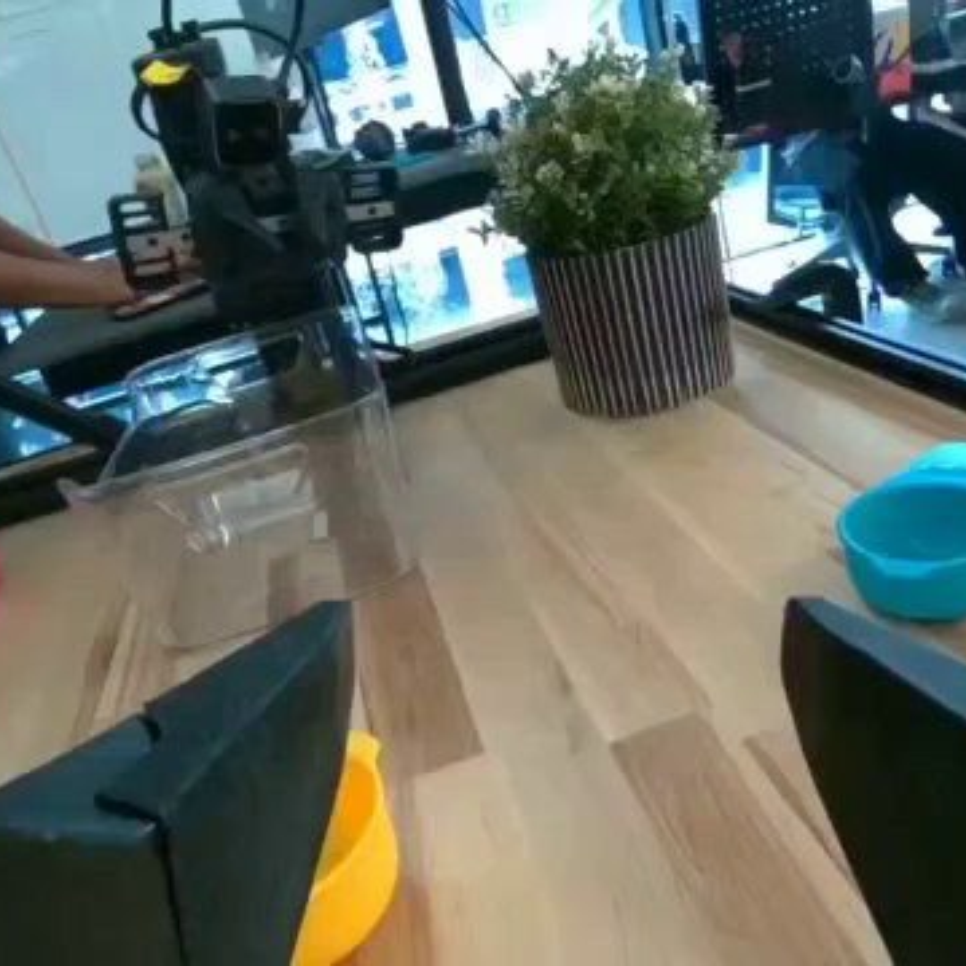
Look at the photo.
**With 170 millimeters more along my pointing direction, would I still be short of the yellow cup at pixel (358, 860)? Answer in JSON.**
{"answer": false}

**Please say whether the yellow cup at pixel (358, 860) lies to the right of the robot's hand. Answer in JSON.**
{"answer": false}

